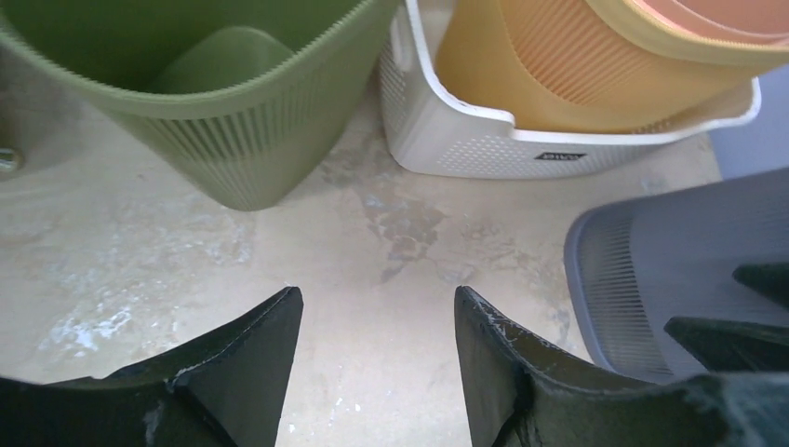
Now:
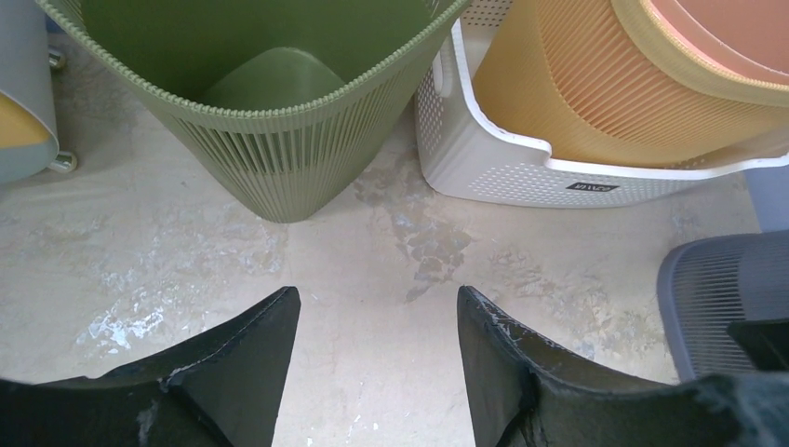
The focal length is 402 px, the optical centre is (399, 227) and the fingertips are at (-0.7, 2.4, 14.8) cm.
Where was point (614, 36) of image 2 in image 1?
[571, 2]
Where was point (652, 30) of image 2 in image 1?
out of view
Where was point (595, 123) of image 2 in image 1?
[557, 91]
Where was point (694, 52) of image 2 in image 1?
[650, 13]
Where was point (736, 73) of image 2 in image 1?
[692, 32]
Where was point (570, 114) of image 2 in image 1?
[532, 82]
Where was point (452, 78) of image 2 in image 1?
[411, 51]
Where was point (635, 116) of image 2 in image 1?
[597, 82]
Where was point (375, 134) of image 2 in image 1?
[332, 113]
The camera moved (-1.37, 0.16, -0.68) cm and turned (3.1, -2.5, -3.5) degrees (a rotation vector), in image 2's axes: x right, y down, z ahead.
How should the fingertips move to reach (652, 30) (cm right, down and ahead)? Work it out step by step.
Match in image 1: out of view, so can't triangulate
Estimated depth ≈ 24.0 cm
Right of the camera ≈ 15.3 cm
Down from the camera ≈ -12.0 cm
Offset = (right, down, depth) - fingertips = (15.3, -12.0, 24.0) - (-0.7, 2.4, 14.8) = (16.0, -14.4, 9.2) cm
Between the fingers? no
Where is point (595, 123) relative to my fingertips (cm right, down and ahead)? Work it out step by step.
Match in image 1: (557, 91)
Lens distortion: small
Without the rotation = (557, 91) rotated by (-3.1, 2.5, 3.5) degrees = (582, 123)
Disparity in x = 582 - 595 = -13 px
Pixels from centre = 582 - 399 = 183 px
Depth = (focal length × move right - pixels from centre × move ahead) / disparity = (402 × (-1.37) - 183 × (-0.68)) / (-13) = (-550.74 - (-124.44)) / (-13) = -426.3 / (-13) = 32.8 cm
Right of the camera ≈ 16.1 cm
Down from the camera ≈ -8.6 cm
Offset = (right, down, depth) - fingertips = (16.1, -8.6, 32.8) - (-0.7, 2.4, 14.8) = (16.8, -11.0, 18.0) cm
Between the fingers? no
